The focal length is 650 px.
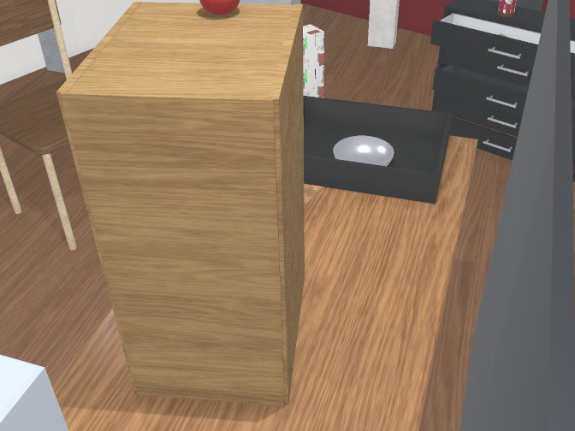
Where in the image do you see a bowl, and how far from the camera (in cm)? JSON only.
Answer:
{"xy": [364, 150], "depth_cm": 162.9}

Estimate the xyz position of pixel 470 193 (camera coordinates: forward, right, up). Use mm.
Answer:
(2743, 775, 93)

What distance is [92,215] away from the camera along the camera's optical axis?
2.759 ft

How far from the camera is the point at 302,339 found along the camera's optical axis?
1.156m

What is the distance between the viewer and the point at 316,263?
1316mm

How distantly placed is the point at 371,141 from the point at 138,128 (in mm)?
957

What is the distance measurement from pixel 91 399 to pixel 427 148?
101.9 centimetres

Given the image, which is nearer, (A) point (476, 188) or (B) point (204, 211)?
(B) point (204, 211)

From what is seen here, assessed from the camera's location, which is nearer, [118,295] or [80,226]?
[118,295]

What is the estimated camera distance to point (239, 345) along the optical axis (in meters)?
0.966

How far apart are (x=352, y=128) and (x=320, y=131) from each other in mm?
89

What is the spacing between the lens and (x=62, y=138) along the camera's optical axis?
2272 mm

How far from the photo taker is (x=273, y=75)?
0.764 meters

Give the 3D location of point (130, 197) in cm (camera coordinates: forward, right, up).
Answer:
(81.7, -19.8, 2.2)

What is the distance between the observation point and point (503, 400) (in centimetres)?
79.8

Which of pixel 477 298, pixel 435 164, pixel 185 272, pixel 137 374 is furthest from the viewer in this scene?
pixel 477 298

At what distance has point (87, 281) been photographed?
7.724 ft

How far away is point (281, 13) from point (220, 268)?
0.375 m
